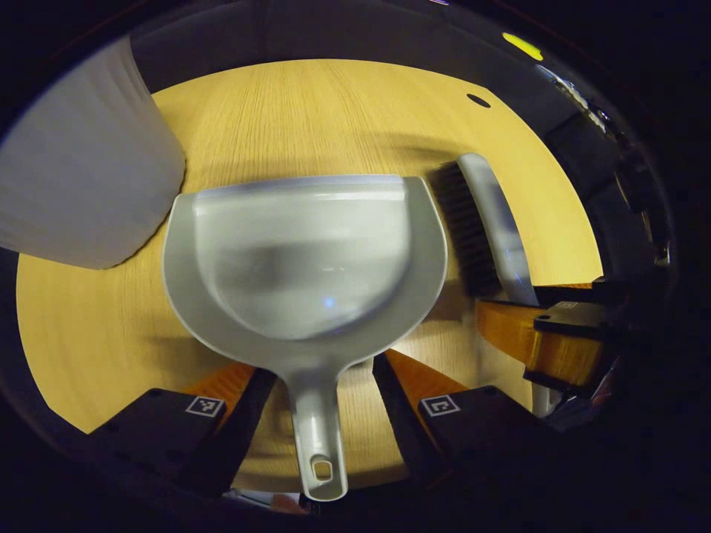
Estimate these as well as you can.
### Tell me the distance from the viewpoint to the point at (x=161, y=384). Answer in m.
0.117

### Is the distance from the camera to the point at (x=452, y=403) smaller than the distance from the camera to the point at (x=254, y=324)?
Yep

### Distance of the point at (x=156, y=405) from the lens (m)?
0.050

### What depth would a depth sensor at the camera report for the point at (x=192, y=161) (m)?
0.148

